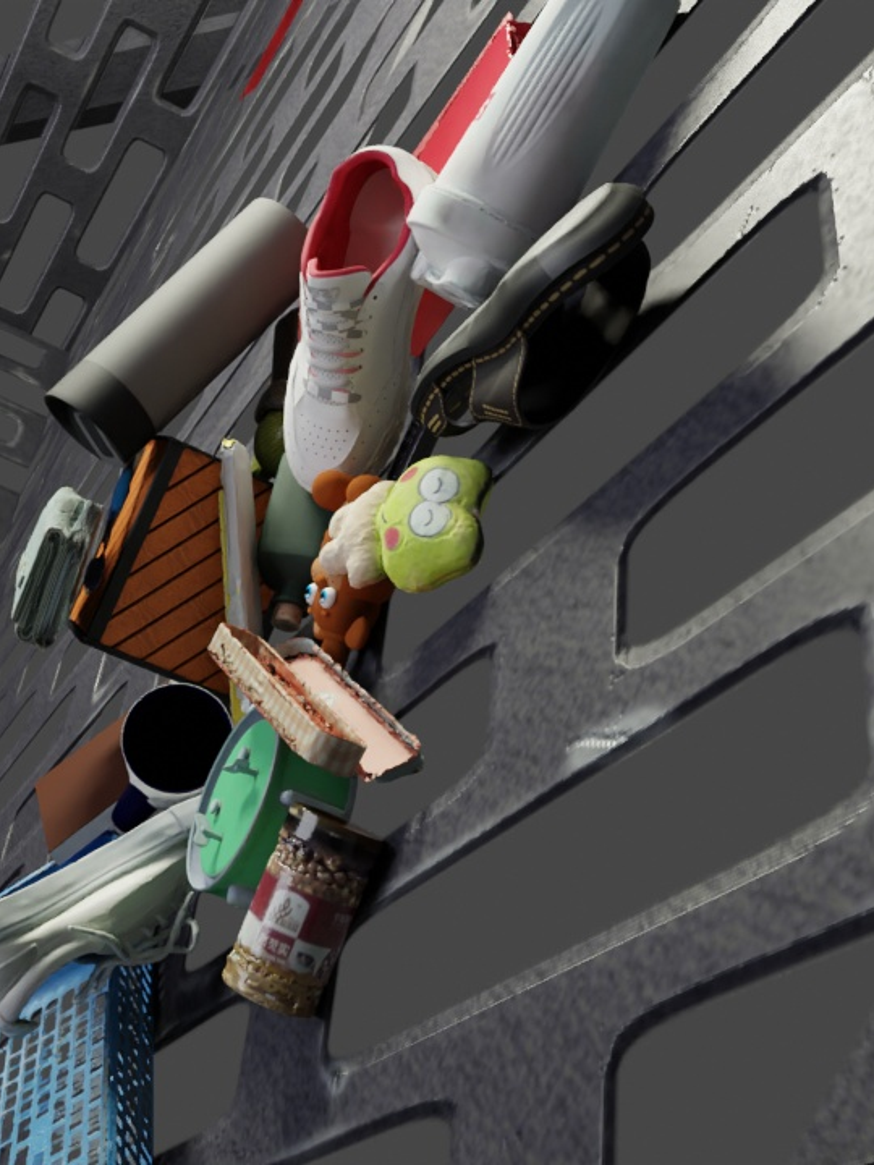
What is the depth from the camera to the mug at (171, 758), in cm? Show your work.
Opposite edges: (193, 684), (119, 832)
Physical size across the view ~ 11.9 cm
Size in pixels = sqrt((193 - 119)**2 + (832 - 684)**2) = 165 px
Focal length ~ 1490 px
Depth = focal length * physical size / size in pixels = 1490 * 11.9 / 165 = 107.5 cm
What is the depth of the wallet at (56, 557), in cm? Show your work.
Opposite edges: (83, 496), (22, 642)
Physical size across the view ~ 12.3 cm
Size in pixels = sqrt((83 - 22)**2 + (642 - 496)**2) = 158 px
Depth = focal length * physical size / size in pixels = 1490 * 12.3 / 158 = 116.0 cm
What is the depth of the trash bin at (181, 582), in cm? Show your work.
Opposite edges: (232, 441), (147, 671)
Physical size across the view ~ 20.0 cm
Size in pixels = sqrt((232 - 147)**2 + (671 - 441)**2) = 245 px
Depth = focal length * physical size / size in pixels = 1490 * 20.0 / 245 = 121.6 cm
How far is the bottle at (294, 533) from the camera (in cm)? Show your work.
Opposite edges: (281, 456), (291, 631)
Physical size across the view ~ 12.5 cm
Size in pixels = sqrt((291 - 281)**2 + (631 - 456)**2) = 175 px
Depth = focal length * physical size / size in pixels = 1490 * 12.5 / 175 = 106.4 cm
